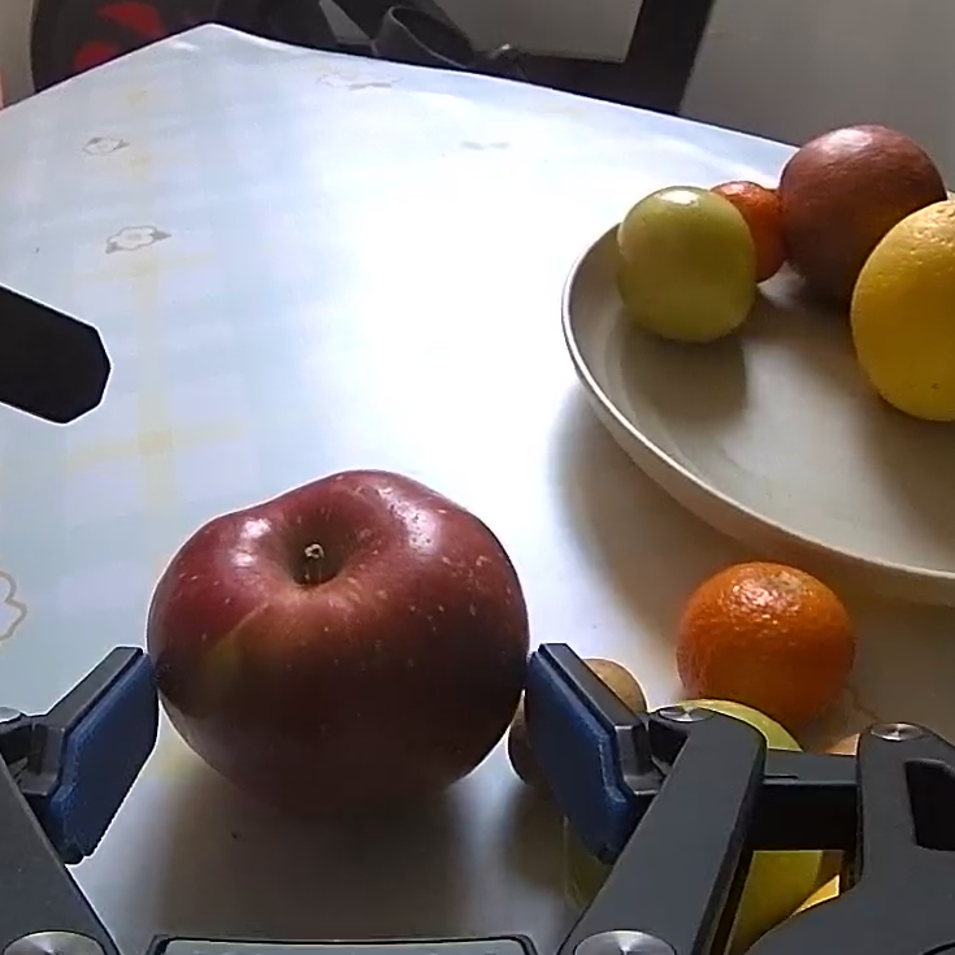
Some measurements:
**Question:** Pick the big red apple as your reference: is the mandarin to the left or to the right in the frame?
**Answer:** Right

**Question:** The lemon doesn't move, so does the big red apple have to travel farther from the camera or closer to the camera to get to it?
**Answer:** Farther

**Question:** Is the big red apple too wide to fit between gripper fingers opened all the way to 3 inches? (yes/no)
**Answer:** No

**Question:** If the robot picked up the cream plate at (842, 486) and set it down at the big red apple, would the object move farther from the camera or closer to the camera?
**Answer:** Closer

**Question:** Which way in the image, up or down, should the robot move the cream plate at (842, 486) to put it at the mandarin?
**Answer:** Down

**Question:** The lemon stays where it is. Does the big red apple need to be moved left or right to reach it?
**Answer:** Right

